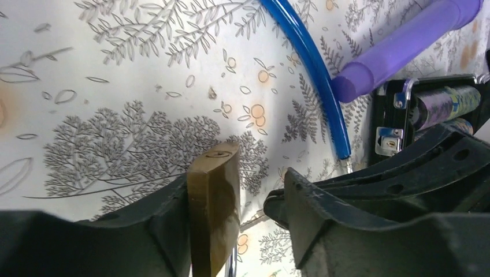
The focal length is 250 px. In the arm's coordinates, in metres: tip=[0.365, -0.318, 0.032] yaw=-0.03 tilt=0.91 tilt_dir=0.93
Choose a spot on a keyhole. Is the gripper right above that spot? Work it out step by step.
Keyhole: pixel (219, 153)
Spot straight below the gripper: (225, 165)
Gap right in the image ≈ -0.019 m
Gap up in the image ≈ 0.014 m
Image right, in the arm's axes = (cos(yaw), sin(yaw)) = (cos(-0.03), sin(-0.03)) = (1.000, -0.030)
Image up, in the arm's axes = (-sin(yaw), cos(yaw)) = (0.030, 1.000)
Move = gap right · image right + gap up · image up = -0.019 · (1.000, -0.030) + 0.014 · (0.030, 1.000) = (-0.019, 0.015) m
New position = tip + move = (0.365, -0.318) + (-0.019, 0.015) = (0.346, -0.303) m
Length of the move = √((-0.019)² + 0.015²) = 0.024 m
Lined up (within 0.02 m)? 0.024 ≥ 0.02, so no
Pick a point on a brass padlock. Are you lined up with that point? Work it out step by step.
Brass padlock: pixel (212, 210)
Spot straight below the gripper: (225, 165)
Gap right in the image ≈ -0.037 m
Gap up in the image ≈ -0.003 m
Image right, in the arm's axes = (cos(yaw), sin(yaw)) = (cos(-0.03), sin(-0.03)) = (1.000, -0.030)
Image up, in the arm's axes = (-sin(yaw), cos(yaw)) = (0.030, 1.000)
Move = gap right · image right + gap up · image up = -0.037 · (1.000, -0.030) + (-0.003) · (0.030, 1.000) = (-0.037, -0.002) m
New position = tip + move = (0.365, -0.318) + (-0.037, -0.002) = (0.328, -0.320) m
Length of the move = √((-0.037)² + (-0.002)²) = 0.037 m
Lined up (within 0.02 m)? 0.037 ≥ 0.02, so no
